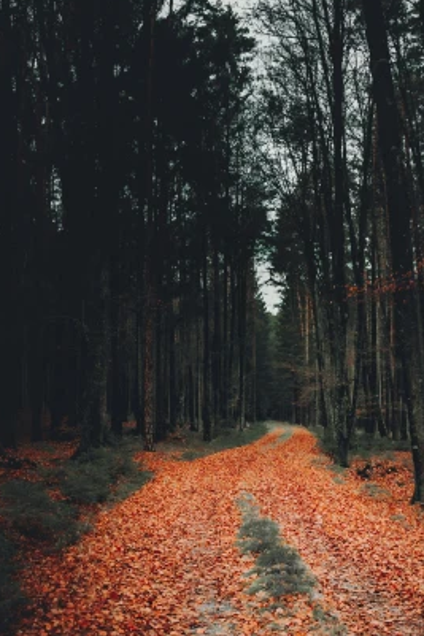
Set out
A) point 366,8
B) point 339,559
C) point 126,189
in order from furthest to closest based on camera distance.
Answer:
point 126,189 → point 366,8 → point 339,559

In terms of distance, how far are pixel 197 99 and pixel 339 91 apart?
6.12 metres

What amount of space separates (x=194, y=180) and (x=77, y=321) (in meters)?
9.56

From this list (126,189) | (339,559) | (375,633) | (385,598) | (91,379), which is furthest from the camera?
(126,189)

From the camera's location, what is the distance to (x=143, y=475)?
15.5 metres

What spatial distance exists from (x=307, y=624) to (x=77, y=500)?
737 centimetres

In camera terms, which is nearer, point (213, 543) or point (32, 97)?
point (213, 543)

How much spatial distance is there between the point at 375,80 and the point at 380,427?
16.9 meters

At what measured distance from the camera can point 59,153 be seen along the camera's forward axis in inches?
713

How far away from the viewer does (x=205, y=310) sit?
82.8 feet

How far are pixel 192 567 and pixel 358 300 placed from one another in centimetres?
1421

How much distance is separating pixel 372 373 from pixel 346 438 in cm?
990

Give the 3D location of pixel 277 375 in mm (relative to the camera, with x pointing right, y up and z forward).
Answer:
(7761, -6879, 63222)

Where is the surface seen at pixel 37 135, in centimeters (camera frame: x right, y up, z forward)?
(-546, 572, 1952)

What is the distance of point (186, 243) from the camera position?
2554cm

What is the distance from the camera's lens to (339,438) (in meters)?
17.7

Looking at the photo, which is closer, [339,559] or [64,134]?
[339,559]

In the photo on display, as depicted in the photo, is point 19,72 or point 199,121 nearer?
point 19,72

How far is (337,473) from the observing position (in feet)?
52.1

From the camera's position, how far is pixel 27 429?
948 inches

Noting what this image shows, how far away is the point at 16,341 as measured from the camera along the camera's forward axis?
19532mm

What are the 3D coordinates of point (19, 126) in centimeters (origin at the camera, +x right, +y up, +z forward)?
(-547, 547, 1782)

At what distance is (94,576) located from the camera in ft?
24.7
